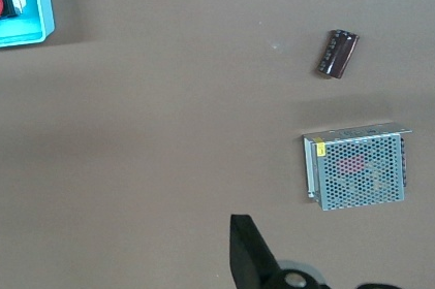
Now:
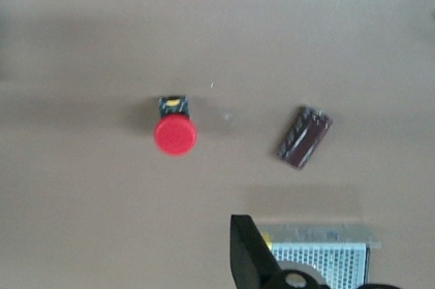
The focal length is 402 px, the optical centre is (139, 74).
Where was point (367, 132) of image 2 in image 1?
[387, 45]
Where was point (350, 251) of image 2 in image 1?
[388, 137]
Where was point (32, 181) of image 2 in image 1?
[123, 121]
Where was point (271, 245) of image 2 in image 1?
[324, 142]
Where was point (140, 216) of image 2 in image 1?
[213, 139]
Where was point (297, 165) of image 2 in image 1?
[336, 77]
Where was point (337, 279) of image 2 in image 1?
[381, 162]
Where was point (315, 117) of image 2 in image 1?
[345, 34]
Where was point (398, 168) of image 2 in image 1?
[416, 72]
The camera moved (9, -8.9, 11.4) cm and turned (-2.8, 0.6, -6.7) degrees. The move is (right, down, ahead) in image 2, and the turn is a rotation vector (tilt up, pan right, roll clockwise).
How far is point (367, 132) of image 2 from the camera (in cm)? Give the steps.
Match in image 1: (387, 45)
Lens distortion: small
With the camera's turn undone = (387, 45) rotated by (2.8, -0.6, 6.7) degrees = (385, 54)
Shift in y = 54 - 132 = -78 px
Pixels from centre = 54 - 74 = -20 px
Depth = (focal length · move down - pixels from centre · move ahead) / shift = (402 · (-8.9) - (-20) · 11.4) / (-78) = (-3577.8 - (-228)) / (-78) = -3349.8 / (-78) = 42.9 cm
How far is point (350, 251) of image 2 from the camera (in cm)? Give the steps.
Match in image 1: (388, 137)
Lens distortion: small
With the camera's turn undone = (388, 137) rotated by (2.8, -0.6, 6.7) degrees = (372, 145)
Shift in y = 145 - 251 = -106 px
Pixels from centre = 145 - 74 = 71 px
Depth = (focal length · move down - pixels from centre · move ahead) / shift = (402 · (-8.9) - 71 · 11.4) / (-106) = (-3577.8 - 809.4) / (-106) = -4387.2 / (-106) = 41.4 cm
